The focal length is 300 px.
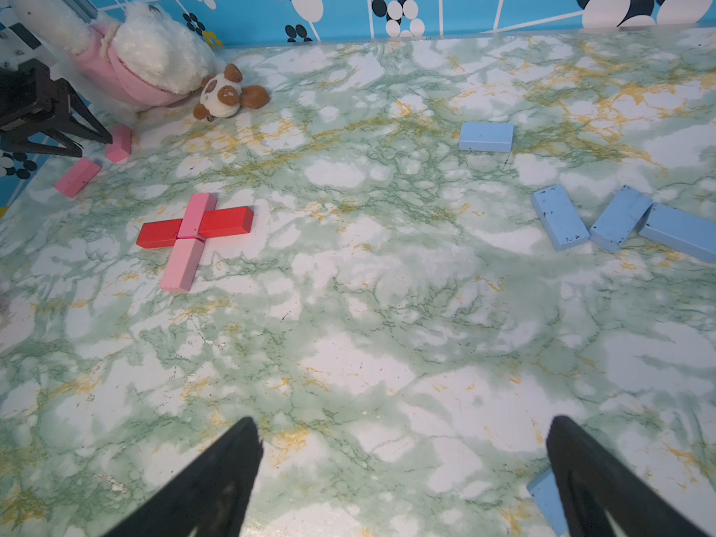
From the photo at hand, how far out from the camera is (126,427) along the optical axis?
33.4cm

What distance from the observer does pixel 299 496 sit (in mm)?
262

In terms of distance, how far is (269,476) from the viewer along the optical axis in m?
0.275

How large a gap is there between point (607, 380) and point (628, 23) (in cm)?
46.9

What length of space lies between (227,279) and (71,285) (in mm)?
223

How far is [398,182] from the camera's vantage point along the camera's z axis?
1.169 feet

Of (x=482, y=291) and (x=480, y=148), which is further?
(x=480, y=148)

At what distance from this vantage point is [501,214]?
303 millimetres

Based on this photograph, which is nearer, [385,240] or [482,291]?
[482,291]

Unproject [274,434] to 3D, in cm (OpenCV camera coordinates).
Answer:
(-7.3, 14.0, 28.8)

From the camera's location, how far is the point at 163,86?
1.591 ft

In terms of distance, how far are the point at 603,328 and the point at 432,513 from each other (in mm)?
201

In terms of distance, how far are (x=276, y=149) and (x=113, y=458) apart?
1.196 ft

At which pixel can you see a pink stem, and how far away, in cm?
(183, 265), 38.3 cm

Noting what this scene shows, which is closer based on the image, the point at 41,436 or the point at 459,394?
the point at 459,394

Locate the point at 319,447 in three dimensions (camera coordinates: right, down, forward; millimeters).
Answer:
(-31, 146, 271)

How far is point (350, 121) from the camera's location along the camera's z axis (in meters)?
0.420

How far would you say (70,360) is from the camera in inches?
15.22
